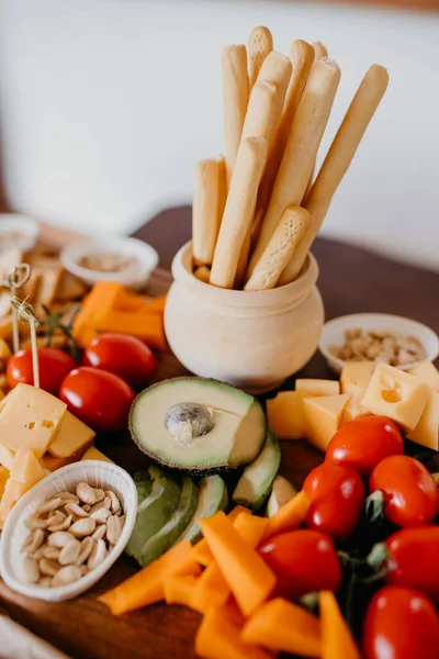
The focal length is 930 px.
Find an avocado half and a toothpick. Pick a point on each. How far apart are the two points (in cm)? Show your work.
Avocado half: at (198, 425), depth ≈ 57.8 cm
Toothpick: at (33, 322), depth ≈ 59.8 cm
Gap across the image ≈ 12.4 cm
Depth gap = 59.8 - 57.8 = 2.0 cm
Distance = √(gap across the image² + depth gap²) = √(12.4² + 2.0²) = 12.6 cm
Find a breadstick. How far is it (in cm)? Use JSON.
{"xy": [300, 148], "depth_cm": 57.7}
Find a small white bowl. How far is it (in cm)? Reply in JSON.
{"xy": [111, 247], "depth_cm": 88.6}
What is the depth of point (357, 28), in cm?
89.9
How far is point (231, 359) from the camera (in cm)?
62.0
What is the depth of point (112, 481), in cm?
56.9
